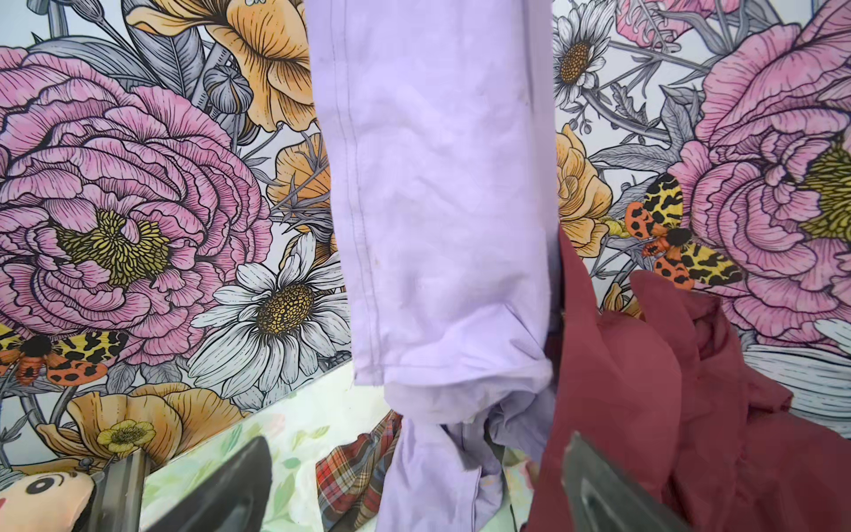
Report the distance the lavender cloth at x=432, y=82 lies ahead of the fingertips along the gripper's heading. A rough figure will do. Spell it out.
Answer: Twelve centimetres
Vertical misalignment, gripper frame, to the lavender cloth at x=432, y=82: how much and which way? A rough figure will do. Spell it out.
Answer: Up ten centimetres
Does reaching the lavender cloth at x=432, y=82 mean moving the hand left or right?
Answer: Right
